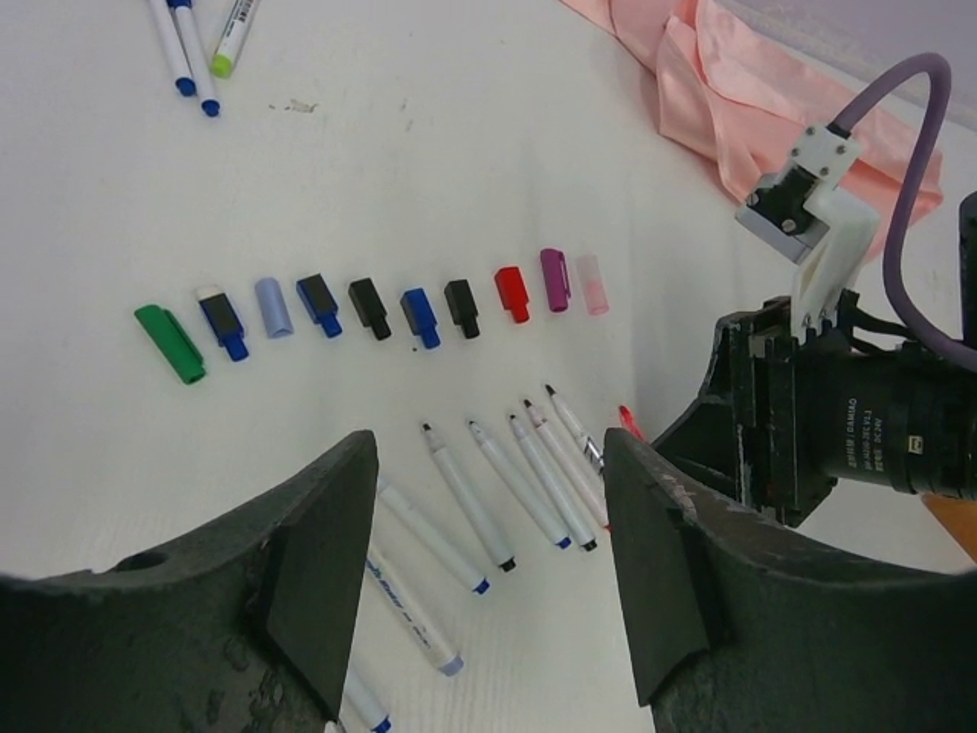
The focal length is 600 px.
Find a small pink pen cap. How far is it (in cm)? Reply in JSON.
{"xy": [588, 271], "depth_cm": 39.4}
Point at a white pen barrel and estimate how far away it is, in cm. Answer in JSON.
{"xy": [496, 545], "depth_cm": 30.2}
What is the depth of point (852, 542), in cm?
39.5
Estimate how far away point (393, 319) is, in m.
0.331
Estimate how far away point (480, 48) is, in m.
0.432
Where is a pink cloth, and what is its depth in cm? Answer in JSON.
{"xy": [738, 98], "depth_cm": 46.7}
